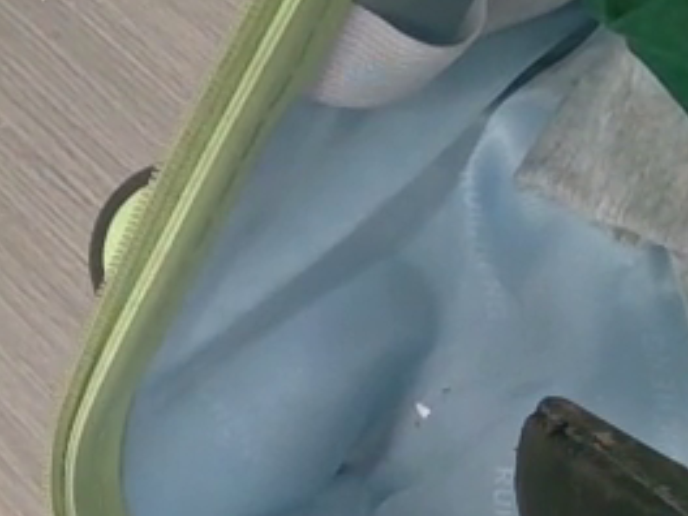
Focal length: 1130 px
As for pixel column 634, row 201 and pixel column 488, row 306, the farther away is pixel column 488, row 306.
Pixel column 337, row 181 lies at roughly 272 mm from the camera.
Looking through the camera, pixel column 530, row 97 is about 300 mm away.
